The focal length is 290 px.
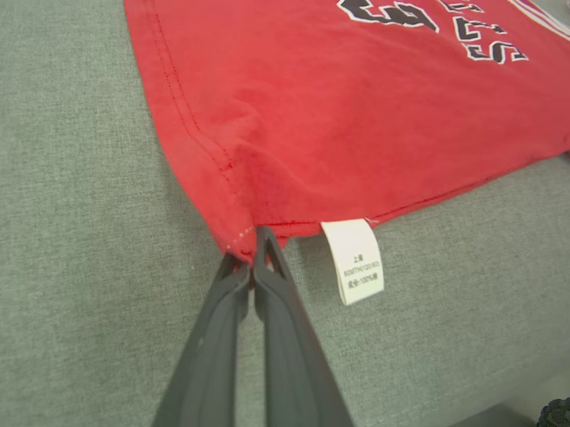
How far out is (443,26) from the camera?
0.702ft

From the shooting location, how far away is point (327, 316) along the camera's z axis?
0.394 ft

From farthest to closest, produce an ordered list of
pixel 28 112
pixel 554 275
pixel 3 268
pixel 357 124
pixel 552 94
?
pixel 552 94, pixel 554 275, pixel 357 124, pixel 28 112, pixel 3 268

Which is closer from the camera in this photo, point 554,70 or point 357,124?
point 357,124

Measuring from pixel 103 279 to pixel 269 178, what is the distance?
75 millimetres

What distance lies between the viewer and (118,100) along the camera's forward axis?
12.5cm

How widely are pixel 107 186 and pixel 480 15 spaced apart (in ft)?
1.00

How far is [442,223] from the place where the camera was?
0.15m

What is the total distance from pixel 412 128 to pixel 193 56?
0.12 metres

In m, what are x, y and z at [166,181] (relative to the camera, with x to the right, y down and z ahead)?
(-0.050, -0.013, 0.117)

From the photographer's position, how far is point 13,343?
8.5 centimetres

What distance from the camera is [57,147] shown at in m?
0.11

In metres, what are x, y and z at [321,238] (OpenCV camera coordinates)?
(0.015, 0.011, 0.130)

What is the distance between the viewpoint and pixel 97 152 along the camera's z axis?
11.3cm

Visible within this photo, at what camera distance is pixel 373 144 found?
0.15 meters

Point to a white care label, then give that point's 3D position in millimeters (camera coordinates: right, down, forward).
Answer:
(356,261), at (26, 17, 111)

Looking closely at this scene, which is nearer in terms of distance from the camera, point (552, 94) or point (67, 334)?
point (67, 334)

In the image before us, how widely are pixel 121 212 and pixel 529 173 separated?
0.736 feet
